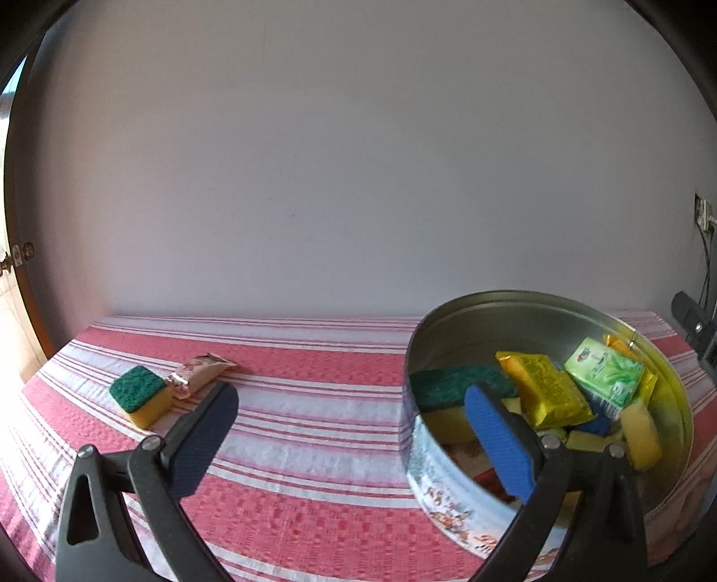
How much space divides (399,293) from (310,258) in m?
0.124

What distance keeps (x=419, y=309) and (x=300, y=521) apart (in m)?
0.294

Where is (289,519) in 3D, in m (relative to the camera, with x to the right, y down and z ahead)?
(-0.045, 0.150, 0.148)

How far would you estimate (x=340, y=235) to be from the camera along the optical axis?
33.1 centimetres

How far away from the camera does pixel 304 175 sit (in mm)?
299

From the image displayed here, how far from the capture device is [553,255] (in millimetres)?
311

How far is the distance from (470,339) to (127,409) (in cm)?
33.5

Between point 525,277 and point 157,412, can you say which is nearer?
point 157,412

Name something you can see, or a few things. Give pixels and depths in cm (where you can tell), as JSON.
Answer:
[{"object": "small pinkish wrapper", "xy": [201, 369], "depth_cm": 25.1}, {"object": "green-topped sponge", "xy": [448, 387]}, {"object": "red-and-white striped tablecloth", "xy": [291, 447], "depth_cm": 20.6}, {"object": "round metal tin", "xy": [452, 488]}, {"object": "yellow packet", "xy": [545, 394], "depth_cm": 15.6}, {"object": "green tissue pack", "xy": [605, 371]}]

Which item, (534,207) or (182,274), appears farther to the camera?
(182,274)

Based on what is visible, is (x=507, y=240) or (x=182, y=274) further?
(x=182, y=274)

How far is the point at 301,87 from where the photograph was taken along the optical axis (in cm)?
24.5

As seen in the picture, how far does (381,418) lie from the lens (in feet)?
0.766

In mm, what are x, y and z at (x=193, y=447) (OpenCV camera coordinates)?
(-51, 45, 69)

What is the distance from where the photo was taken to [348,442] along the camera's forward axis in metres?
0.211

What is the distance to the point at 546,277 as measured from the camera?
0.326 metres

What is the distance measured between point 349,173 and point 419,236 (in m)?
0.112

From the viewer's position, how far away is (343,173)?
11.62 inches
